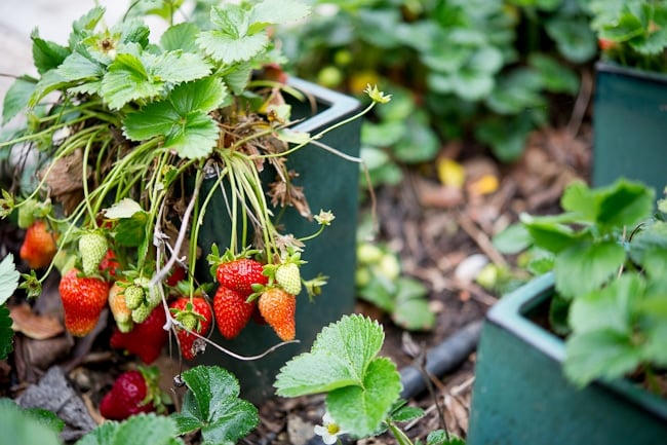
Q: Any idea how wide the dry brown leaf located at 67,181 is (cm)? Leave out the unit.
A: 3.5
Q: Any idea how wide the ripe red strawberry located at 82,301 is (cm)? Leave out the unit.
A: 2.5
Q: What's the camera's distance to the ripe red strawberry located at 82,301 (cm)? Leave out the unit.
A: 62.8
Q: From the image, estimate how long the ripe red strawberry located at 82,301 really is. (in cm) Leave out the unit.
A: 3.6
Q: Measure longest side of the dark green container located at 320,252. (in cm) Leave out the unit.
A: 20.6
